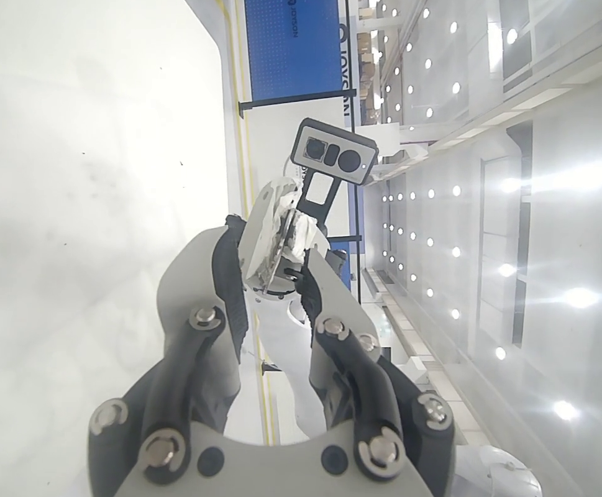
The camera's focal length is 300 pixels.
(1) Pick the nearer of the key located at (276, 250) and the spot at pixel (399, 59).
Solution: Between the key located at (276, 250) and the spot at pixel (399, 59), the lens is nearest to the key located at (276, 250).
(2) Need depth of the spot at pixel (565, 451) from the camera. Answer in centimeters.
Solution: In this image, the depth of the spot at pixel (565, 451) is roughly 379.7 cm.
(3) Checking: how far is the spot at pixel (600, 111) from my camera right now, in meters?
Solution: The depth of the spot at pixel (600, 111) is 3.497 m.
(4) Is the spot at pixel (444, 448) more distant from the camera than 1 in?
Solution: yep
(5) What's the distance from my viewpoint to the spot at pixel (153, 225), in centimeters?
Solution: Along the camera's viewing axis, the spot at pixel (153, 225) is 39.1 cm out.
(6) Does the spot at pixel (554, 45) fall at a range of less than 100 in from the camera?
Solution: nope
